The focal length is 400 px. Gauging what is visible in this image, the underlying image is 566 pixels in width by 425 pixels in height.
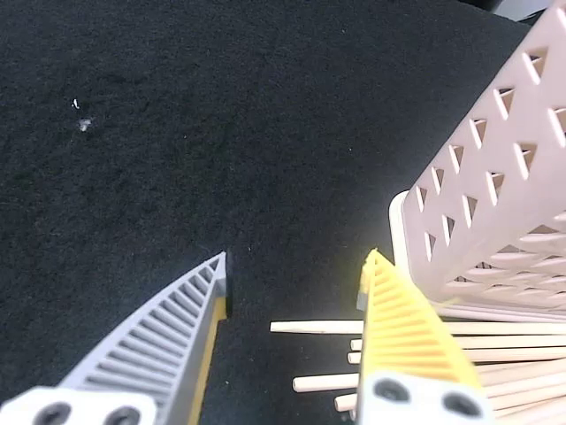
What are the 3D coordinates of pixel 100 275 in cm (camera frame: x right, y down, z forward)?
(-8.0, 3.2, 18.7)

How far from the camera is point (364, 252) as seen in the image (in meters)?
0.214

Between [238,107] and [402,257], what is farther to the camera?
[238,107]

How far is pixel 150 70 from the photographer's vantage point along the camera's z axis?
263 mm

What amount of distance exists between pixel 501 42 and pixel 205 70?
0.846 ft

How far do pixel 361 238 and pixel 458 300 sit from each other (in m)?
0.055

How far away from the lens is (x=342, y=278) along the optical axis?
20.4 cm

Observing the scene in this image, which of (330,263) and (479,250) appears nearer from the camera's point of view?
(479,250)

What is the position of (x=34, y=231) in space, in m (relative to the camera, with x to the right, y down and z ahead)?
(-0.114, 0.012, 0.193)

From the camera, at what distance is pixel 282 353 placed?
0.589 ft

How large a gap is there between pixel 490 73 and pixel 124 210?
292 millimetres

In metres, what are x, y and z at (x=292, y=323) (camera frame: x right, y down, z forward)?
(0.009, 0.054, 0.187)

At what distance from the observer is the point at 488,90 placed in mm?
151

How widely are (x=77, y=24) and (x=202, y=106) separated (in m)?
0.110

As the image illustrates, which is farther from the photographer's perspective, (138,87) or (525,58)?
(138,87)

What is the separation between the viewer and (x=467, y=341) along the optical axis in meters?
0.194

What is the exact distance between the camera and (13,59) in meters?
0.250

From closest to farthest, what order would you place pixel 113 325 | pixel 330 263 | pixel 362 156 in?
1. pixel 113 325
2. pixel 330 263
3. pixel 362 156

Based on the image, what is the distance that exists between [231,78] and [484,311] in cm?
20.4

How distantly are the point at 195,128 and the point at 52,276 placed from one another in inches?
4.41

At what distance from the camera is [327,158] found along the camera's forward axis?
0.245m

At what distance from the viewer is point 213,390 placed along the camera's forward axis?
16.8 centimetres

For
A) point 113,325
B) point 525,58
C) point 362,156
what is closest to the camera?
point 525,58
